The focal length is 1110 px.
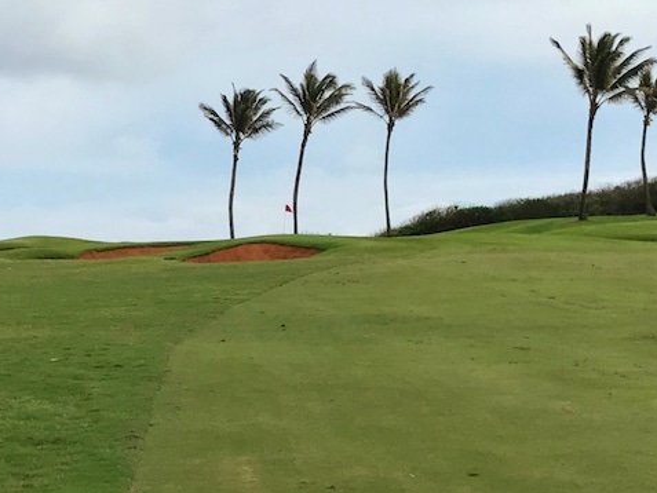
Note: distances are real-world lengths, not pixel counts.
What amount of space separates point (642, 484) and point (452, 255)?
1525 centimetres

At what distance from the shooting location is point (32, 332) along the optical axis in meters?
13.6

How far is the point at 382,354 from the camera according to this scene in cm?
1176

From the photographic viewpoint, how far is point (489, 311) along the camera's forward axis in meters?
14.6

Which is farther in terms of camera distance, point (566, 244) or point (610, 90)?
point (610, 90)

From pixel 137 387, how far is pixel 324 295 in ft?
22.5

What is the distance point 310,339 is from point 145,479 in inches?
228

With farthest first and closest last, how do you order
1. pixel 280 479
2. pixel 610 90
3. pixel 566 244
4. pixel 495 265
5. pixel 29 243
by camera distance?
pixel 610 90 → pixel 29 243 → pixel 566 244 → pixel 495 265 → pixel 280 479

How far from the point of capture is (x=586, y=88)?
49247 mm

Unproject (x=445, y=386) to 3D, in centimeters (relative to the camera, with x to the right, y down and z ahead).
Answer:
(104, 125, 1001)

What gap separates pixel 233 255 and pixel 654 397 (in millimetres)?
22489

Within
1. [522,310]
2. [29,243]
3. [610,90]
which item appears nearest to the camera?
[522,310]

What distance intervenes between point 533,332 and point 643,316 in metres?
1.91

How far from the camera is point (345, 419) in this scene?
8.83 m

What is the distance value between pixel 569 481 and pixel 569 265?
13.0 meters

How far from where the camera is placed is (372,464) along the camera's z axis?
7.51m

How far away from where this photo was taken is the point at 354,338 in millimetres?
12921

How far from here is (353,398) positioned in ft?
31.6

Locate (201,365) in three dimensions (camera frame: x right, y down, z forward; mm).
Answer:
(-1263, 1185, 11067)

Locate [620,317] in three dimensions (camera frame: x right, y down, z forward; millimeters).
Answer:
(3643, 883, 14052)

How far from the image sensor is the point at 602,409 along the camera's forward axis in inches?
357

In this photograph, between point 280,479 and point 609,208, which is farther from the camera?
point 609,208

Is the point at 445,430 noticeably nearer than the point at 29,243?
Yes
